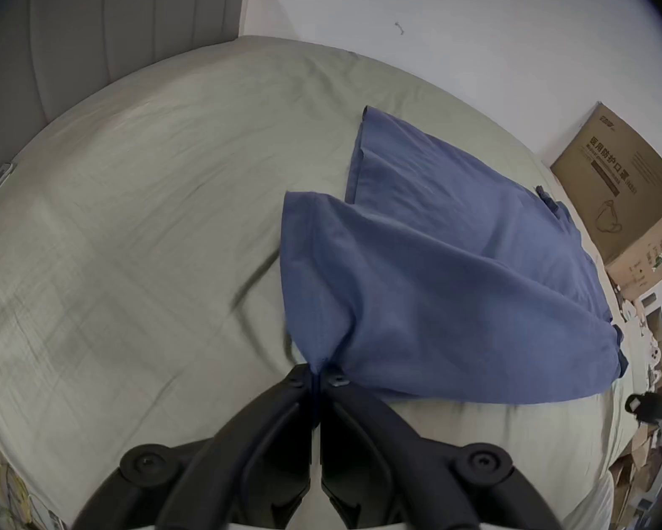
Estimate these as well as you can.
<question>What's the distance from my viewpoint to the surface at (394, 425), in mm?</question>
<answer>I'd estimate 62 millimeters.</answer>
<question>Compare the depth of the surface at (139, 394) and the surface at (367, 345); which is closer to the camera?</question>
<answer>Pretty sure it's the surface at (139, 394).</answer>
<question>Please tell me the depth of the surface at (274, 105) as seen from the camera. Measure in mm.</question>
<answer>I'd say 248 millimeters.</answer>
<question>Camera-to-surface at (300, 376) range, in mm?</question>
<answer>93 millimeters, roughly.</answer>
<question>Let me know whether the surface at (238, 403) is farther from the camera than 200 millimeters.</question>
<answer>No</answer>
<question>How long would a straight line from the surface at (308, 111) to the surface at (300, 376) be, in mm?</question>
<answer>approx 286 millimeters</answer>
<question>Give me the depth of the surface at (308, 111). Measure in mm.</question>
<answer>Somewhere near 255 millimeters.</answer>
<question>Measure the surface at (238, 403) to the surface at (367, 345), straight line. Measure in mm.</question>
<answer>Approximately 76 millimeters.</answer>
